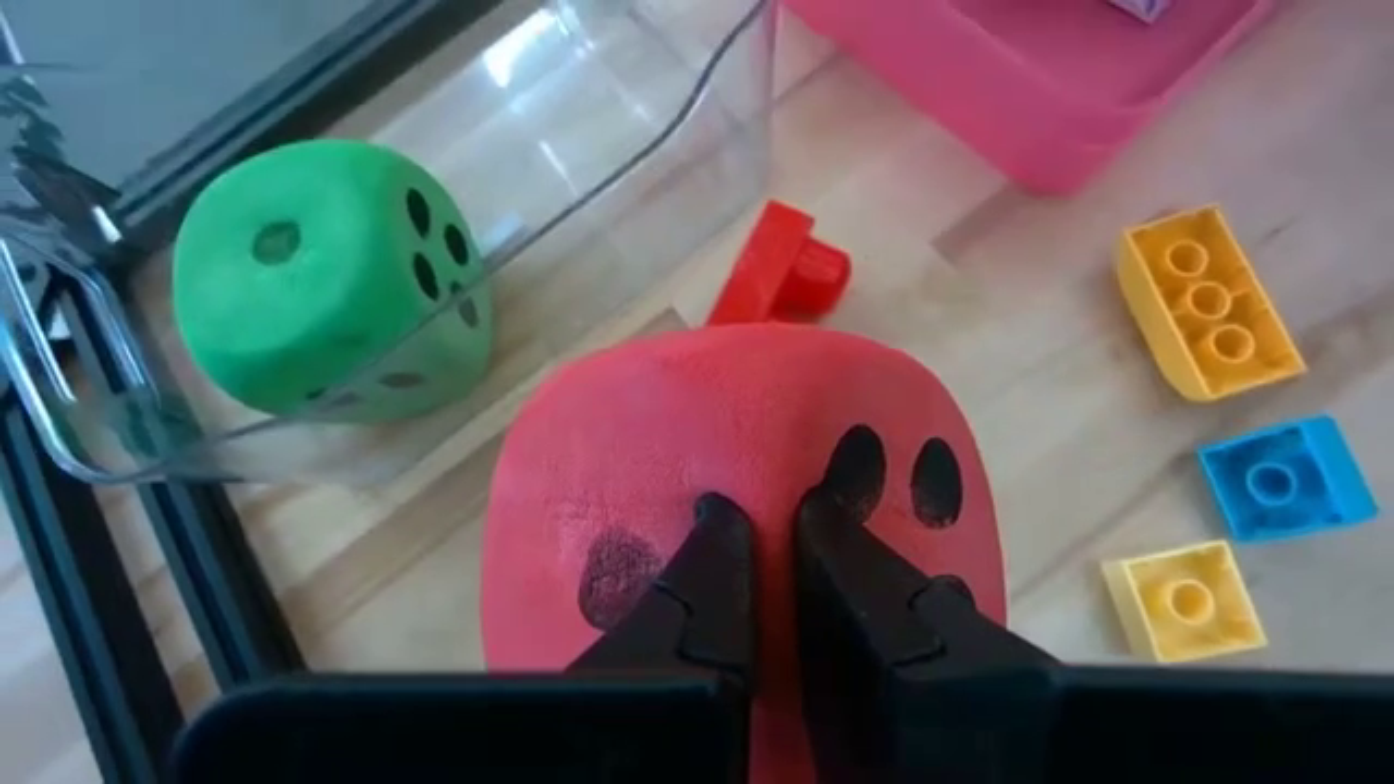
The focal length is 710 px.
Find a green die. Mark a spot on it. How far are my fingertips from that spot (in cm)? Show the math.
Where the fingertips would meet: pixel (768, 522), depth ≈ 11.0 cm
Green die: pixel (327, 251), depth ≈ 21.8 cm
Forward = object depth − fingertip depth = 21.8 − 11.0 = 10.8 cm
Right of the fingertips ≈ -12.7 cm
Down from the fingertips ≈ -6.5 cm
Total distance = √(forward² + right² + down²) = √(10.8² + (-12.7)² + (-6.5)²) = 17.9 cm
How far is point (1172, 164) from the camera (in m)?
0.268
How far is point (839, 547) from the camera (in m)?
0.085
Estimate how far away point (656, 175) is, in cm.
30.4
